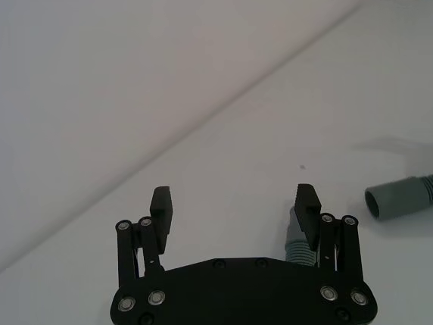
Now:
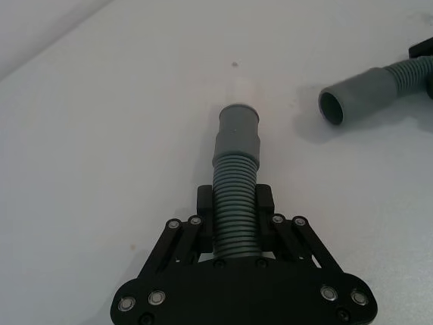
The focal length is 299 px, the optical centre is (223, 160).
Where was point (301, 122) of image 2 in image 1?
hidden
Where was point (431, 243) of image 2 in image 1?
out of view
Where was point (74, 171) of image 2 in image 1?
[193, 255]
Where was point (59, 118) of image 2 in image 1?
[185, 220]
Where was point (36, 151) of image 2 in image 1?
[172, 240]
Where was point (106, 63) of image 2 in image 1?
[214, 183]
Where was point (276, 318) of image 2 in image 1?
on the gripper
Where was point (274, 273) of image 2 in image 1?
on the gripper
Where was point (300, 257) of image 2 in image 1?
on the gripper
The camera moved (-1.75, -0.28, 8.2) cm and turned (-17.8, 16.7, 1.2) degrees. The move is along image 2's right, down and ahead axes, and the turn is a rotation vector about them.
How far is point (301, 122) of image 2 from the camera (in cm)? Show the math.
In image 1: hidden, so can't triangulate
Depth by eye ≈ 18.0 cm
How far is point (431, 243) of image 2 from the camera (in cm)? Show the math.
In image 1: out of view, so can't triangulate
Depth by eye ≈ 14.2 cm
